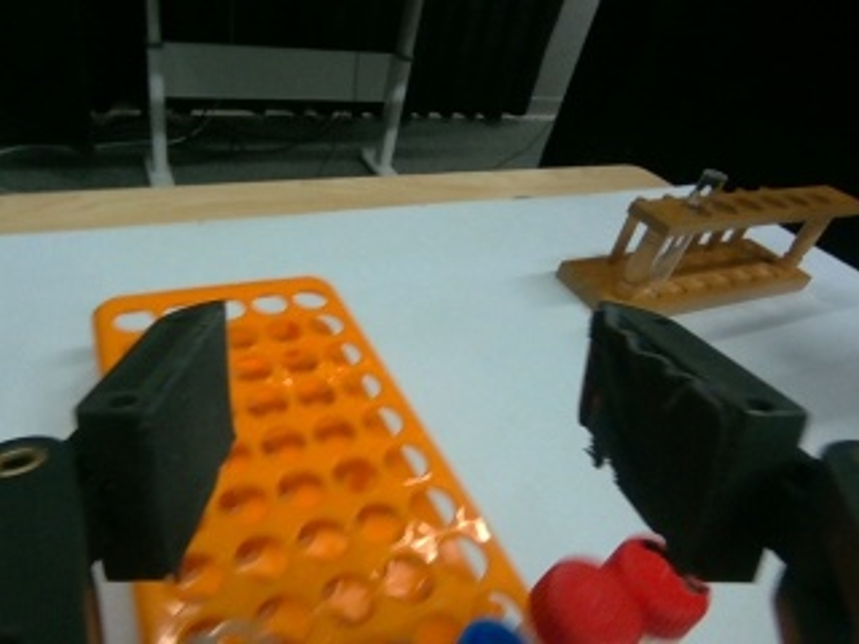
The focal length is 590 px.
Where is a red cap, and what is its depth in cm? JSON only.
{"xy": [581, 605], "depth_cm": 11.9}
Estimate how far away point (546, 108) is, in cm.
281.6
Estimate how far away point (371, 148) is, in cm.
213.3
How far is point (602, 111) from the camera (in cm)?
149.1
